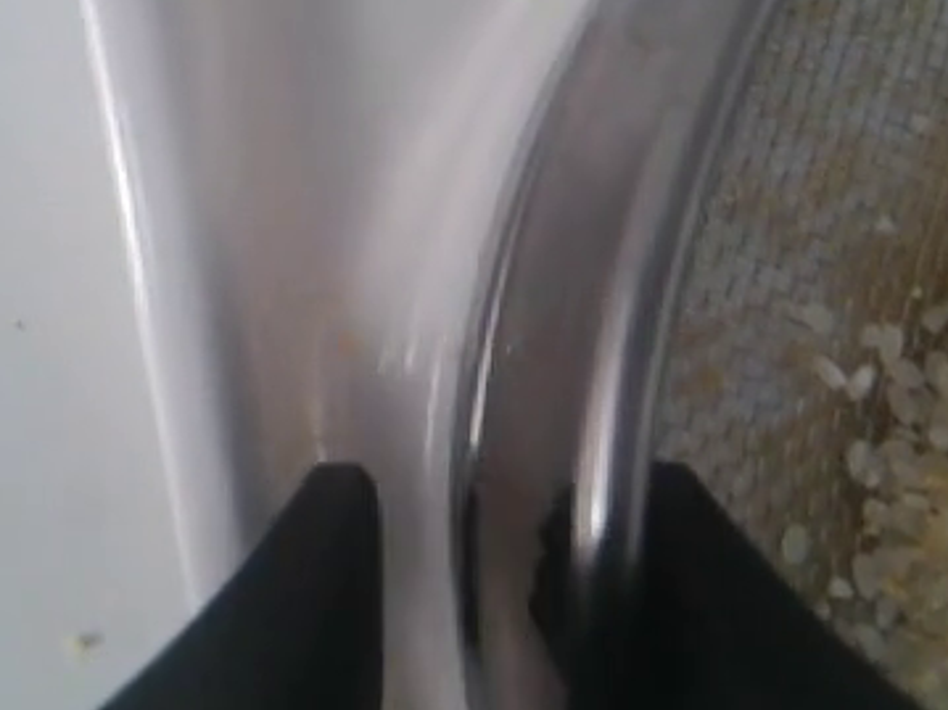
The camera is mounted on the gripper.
I need to point straight at the sieve located at [851, 1]. How much left/right, how much up/down?
A: 40 millimetres right; 43 millimetres down
B: 40 millimetres left; 43 millimetres up
C: 40 millimetres right; 43 millimetres up
D: 40 millimetres left; 43 millimetres down
C

Tell me whether the jaws would still fall short of the sieve located at [851, 1] once pushed 90 millimetres along their axis.
A: Yes
B: No
B

